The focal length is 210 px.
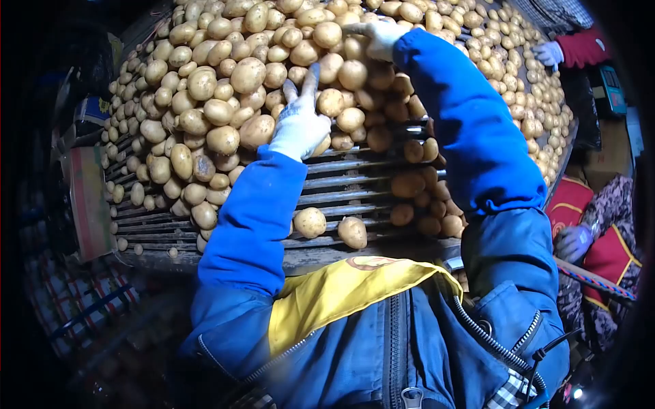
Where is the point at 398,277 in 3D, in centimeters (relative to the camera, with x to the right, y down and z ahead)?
(6.3, 6.8, 18.0)

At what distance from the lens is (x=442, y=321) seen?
0.121 metres

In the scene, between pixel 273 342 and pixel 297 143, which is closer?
pixel 273 342

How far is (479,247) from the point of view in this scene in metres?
0.165

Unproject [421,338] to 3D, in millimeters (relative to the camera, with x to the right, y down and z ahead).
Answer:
(63, 93, 113)

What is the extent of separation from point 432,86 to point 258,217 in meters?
0.271

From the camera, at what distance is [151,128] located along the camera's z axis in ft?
0.971

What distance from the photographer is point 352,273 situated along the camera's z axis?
21.0 centimetres

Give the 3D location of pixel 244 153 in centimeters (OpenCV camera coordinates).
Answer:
(-17.6, -10.5, 39.8)

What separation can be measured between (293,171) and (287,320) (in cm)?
18.6

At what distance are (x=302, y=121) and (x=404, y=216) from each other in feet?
0.838

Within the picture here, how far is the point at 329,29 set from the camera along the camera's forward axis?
25.3cm

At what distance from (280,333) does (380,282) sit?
105mm

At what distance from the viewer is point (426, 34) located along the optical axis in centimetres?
18.5

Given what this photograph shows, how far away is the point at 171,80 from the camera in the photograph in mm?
267

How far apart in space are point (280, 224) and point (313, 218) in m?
0.122

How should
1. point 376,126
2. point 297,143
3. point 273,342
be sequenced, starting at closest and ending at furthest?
point 273,342
point 297,143
point 376,126

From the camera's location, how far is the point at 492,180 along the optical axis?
0.530 feet

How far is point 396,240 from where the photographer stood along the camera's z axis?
1.451 ft

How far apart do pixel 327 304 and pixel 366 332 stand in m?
0.045

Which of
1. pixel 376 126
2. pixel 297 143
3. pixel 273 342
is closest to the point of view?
pixel 273 342

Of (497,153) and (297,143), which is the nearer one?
(497,153)
